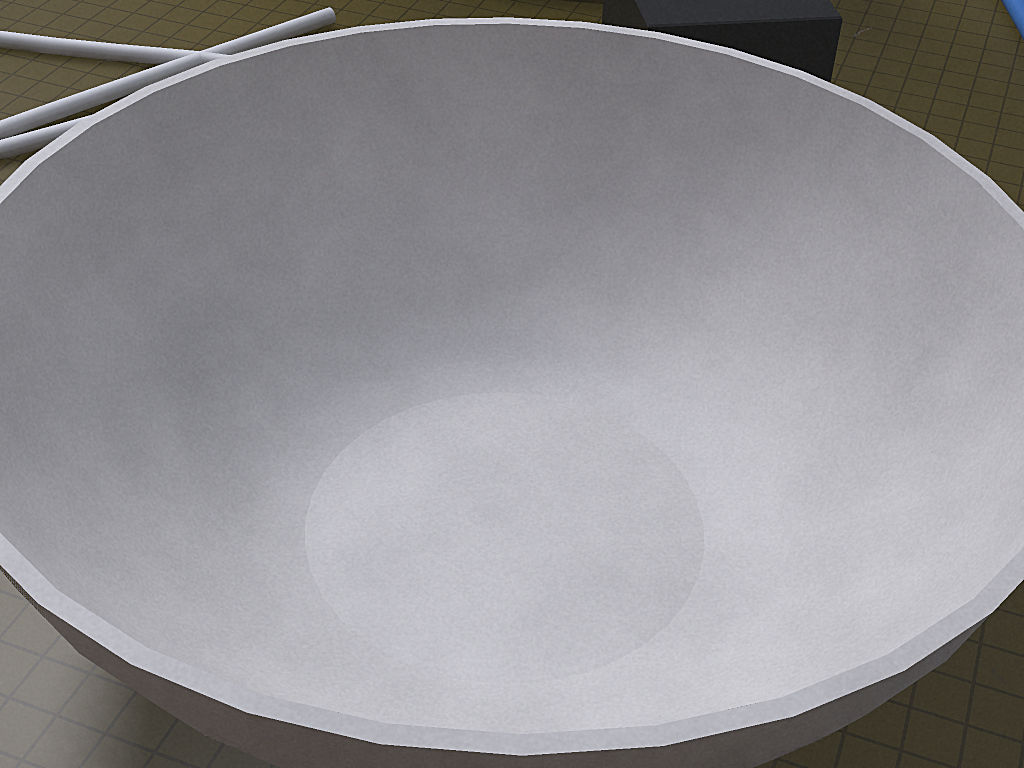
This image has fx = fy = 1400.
Estimate the camera's range to the bowl @ (509, 398).
=> Maybe 30.6 cm.
Check whether the distance from the camera to point (604, 382) is below 20 cm.
=> no
Guess how far point (855, 473) is from the lens.
=> It's about 27.0 cm away.
How much farther off is point (521, 92) than point (514, 579)?
=> Approximately 4.9 cm.
checking depth order, point (305, 455) or point (433, 696) nearer the camera?
=> It's point (433, 696).
